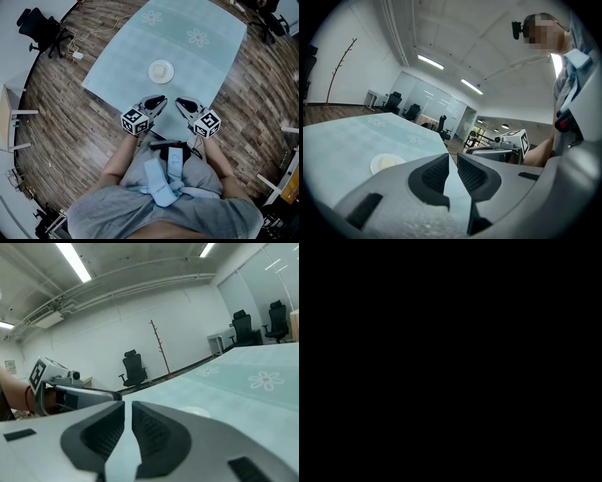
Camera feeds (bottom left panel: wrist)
Prompt: I want the one farther from the camera, the spot at pixel (201, 281) or the plate located at (197, 411). Use a full sentence.
Response: Between the spot at pixel (201, 281) and the plate located at (197, 411), the greater distance from the camera belongs to the spot at pixel (201, 281).

Prompt: Work out whether the spot at pixel (190, 404) or the spot at pixel (198, 361) is the more distant one. Use a full sentence.
Response: Between the spot at pixel (190, 404) and the spot at pixel (198, 361), the more distant from the lens is the spot at pixel (198, 361).

Prompt: Range to the spot at pixel (153, 259)? Report lengths in cm. Use a full sentence.
Response: The range from the camera to the spot at pixel (153, 259) is 241 centimetres.

Prompt: How much is the distance from the plate located at (197, 411) to the spot at pixel (190, 404)? Report lengths in cm. Use a full sentence.
Response: The plate located at (197, 411) and the spot at pixel (190, 404) are 5 centimetres apart.

